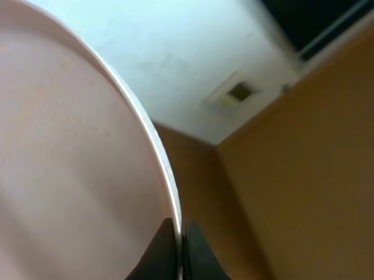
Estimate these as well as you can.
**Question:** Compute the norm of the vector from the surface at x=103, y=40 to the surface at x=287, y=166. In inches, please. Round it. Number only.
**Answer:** 22

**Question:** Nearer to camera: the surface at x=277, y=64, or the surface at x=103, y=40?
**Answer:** surface at x=103, y=40

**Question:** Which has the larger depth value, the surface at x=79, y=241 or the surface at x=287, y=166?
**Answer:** surface at x=287, y=166

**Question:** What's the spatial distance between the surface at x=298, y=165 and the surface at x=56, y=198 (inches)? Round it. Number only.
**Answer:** 27

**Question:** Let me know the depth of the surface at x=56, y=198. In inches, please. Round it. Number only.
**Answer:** 4

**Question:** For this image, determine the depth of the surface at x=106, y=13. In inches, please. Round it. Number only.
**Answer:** 18

